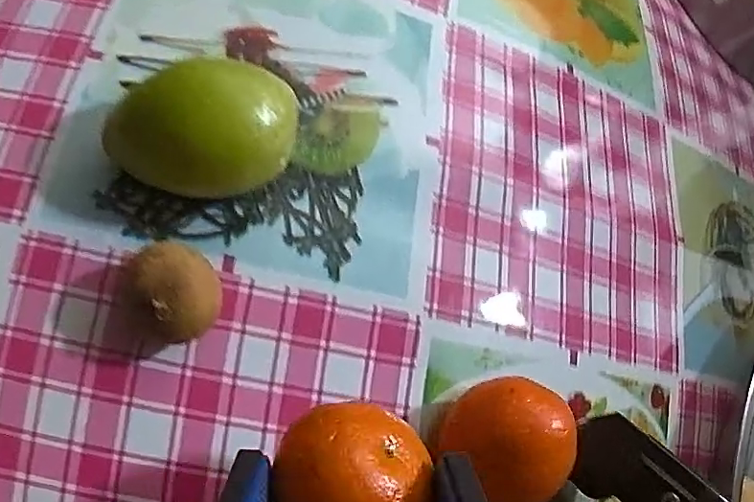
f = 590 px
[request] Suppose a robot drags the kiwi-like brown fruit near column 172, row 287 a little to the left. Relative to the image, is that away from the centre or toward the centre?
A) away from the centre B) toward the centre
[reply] A
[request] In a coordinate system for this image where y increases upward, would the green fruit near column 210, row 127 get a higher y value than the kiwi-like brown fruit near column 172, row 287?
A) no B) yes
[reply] B
